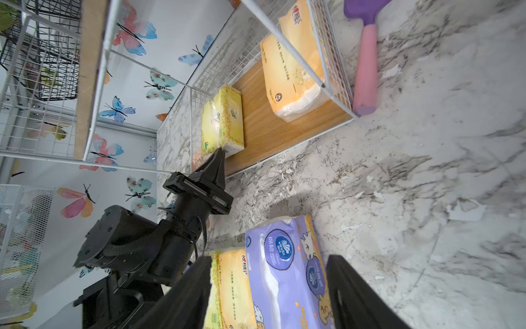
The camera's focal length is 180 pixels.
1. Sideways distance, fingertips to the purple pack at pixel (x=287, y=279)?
2.7 centimetres right
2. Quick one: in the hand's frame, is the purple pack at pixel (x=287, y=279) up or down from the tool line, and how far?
12.4 centimetres down
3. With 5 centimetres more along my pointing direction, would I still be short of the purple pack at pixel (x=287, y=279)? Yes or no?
yes
